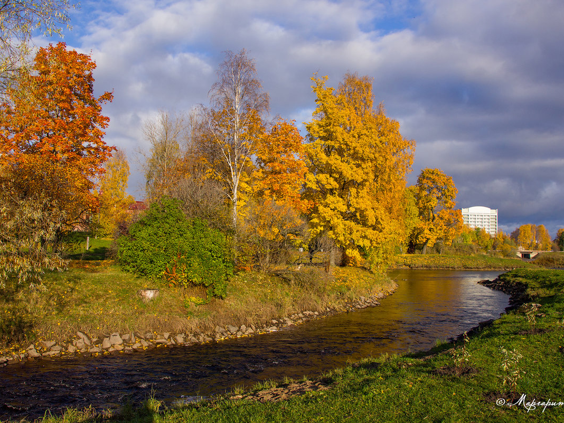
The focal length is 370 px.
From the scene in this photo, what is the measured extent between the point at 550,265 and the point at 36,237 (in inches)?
2806

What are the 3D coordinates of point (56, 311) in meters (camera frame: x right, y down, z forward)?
(-8.25, 3.67, 13.60)

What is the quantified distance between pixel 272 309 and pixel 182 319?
15.4 ft

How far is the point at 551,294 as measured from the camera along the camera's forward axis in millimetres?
20401

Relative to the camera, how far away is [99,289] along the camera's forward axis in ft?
51.2

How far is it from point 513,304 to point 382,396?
20.8m

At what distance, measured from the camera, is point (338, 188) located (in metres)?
26.4

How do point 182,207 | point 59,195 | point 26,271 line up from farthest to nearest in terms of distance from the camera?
point 182,207 → point 59,195 → point 26,271

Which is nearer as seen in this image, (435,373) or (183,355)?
(435,373)

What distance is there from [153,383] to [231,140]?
55.4 feet

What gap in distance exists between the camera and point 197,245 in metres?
17.1

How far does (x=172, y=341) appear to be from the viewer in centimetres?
1417

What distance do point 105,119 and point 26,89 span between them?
11513mm

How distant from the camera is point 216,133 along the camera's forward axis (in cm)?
2384

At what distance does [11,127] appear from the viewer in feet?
53.6

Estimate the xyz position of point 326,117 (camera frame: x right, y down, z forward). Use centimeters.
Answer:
(320, -672, 2598)

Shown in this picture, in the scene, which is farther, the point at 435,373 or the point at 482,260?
the point at 482,260

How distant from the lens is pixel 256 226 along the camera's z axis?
2047cm

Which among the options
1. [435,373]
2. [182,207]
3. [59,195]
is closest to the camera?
[435,373]

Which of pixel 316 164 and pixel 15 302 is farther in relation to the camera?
pixel 316 164

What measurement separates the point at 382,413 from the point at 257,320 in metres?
11.5

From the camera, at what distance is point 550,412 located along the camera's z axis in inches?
227

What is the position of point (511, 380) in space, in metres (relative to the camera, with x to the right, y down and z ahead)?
(4.20, 3.08, 6.55)
